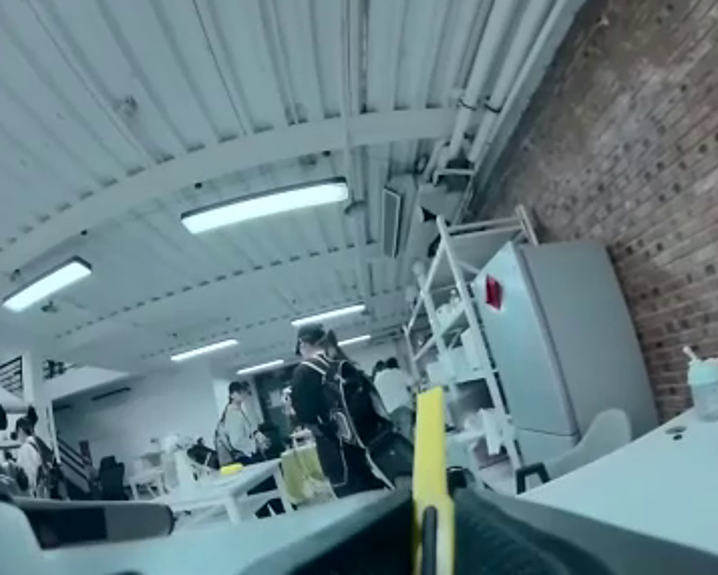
Question: Depth reading at the surface at 242,238, in meters?
Answer: 3.28 m

Question: I want the depth gap: how far behind the surface at 644,334 is the surface at 602,236, in meters?
Answer: 0.23 m

Question: Which one is less deep in the scene, the surface at 338,81 or the surface at 318,551?
Answer: The surface at 318,551

Question: Tell me if the surface at 296,260 is nearer to the camera than 1.6 m.
Answer: No

Question: The surface at 220,234 — depth, in meters?
Answer: 3.12 m

